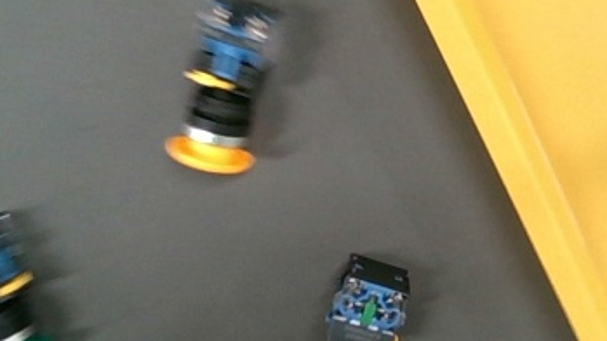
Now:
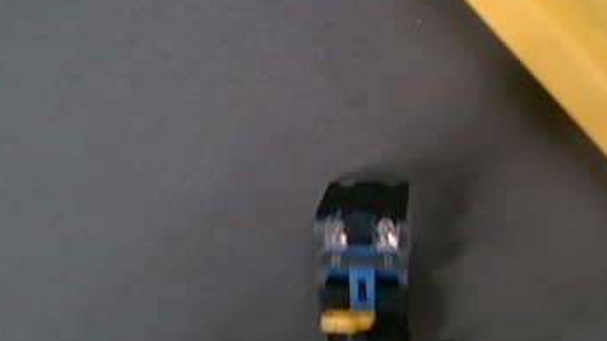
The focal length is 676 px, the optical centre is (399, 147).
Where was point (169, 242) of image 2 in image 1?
[86, 6]
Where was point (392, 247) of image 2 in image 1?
[255, 41]
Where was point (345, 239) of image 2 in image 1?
[223, 23]
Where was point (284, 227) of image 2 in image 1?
[180, 20]
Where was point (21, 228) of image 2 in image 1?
out of view
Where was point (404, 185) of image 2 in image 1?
[278, 12]
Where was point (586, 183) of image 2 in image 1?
[410, 52]
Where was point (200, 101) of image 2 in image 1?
out of view
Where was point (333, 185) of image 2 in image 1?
out of view
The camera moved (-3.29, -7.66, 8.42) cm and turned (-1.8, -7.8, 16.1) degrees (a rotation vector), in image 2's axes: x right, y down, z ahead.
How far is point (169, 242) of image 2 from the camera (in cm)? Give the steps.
In image 1: (86, 6)
Lens distortion: small
Without the rotation = (86, 6) rotated by (1.8, 7.8, -16.1) degrees = (162, 68)
Parallax in y = 68 - 242 = -174 px
Pixels from centre = 68 - 147 = -79 px
Depth = (focal length · move down - pixels from centre · move ahead) / parallax = (676 · (-7.66) - (-79) · 8.42) / (-174) = (-5178.16 - (-665.18)) / (-174) = -4512.98 / (-174) = 25.9 cm
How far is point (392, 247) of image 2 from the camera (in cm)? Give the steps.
In image 1: (255, 41)
Lens distortion: small
Without the rotation = (255, 41) rotated by (1.8, 7.8, -16.1) degrees = (321, 53)
Parallax in y = 53 - 247 = -194 px
Pixels from centre = 53 - 147 = -94 px
Depth = (focal length · move down - pixels from centre · move ahead) / parallax = (676 · (-7.66) - (-94) · 8.42) / (-194) = (-5178.16 - (-791.48)) / (-194) = -4386.68 / (-194) = 22.6 cm
